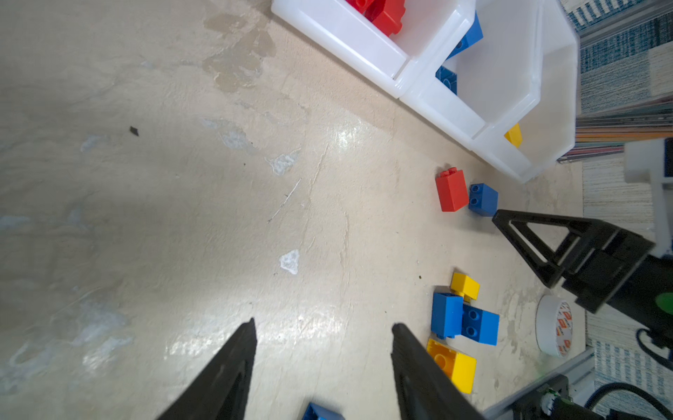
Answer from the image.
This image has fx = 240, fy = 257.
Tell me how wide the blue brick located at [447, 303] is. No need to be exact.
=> 34 millimetres
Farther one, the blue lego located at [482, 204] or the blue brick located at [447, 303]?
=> the blue lego
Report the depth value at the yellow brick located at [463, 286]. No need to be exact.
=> 269 millimetres
